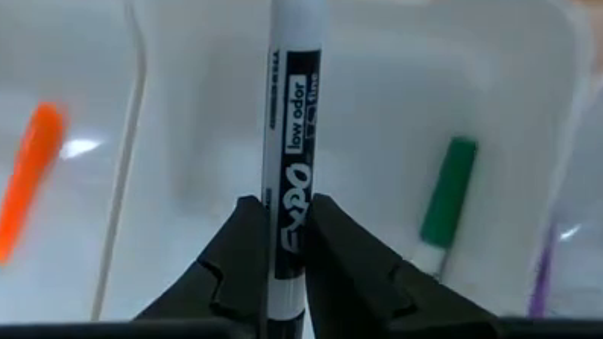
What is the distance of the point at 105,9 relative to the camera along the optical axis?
9.11 inches

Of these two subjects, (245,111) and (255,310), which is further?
(245,111)

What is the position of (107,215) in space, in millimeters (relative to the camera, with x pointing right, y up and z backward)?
(-97, -23, -240)

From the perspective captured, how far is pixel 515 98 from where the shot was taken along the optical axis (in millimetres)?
187

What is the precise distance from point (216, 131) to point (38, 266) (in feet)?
0.394

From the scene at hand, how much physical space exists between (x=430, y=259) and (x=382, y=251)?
14.4 centimetres

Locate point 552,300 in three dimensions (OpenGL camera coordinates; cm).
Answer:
(10.2, -5.3, -22.1)

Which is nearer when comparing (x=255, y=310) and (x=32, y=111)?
(x=255, y=310)

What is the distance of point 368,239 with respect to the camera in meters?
0.087

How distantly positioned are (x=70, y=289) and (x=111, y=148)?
0.077m

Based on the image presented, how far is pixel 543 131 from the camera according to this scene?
0.159 meters

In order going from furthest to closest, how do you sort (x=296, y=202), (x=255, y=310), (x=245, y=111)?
(x=245, y=111)
(x=296, y=202)
(x=255, y=310)

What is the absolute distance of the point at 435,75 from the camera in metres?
0.217

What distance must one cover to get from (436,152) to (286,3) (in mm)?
150

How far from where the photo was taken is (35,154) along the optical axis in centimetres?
23.8

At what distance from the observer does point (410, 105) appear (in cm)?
22.1

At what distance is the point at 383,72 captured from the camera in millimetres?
221

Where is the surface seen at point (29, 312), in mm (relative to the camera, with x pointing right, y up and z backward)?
(-143, -75, -250)

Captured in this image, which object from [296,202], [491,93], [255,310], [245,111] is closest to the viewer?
[255,310]

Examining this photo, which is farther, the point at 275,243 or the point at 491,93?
the point at 491,93

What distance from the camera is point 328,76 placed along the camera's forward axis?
0.223m

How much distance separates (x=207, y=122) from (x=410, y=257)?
10.9cm

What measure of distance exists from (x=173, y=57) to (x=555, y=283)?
0.187 m
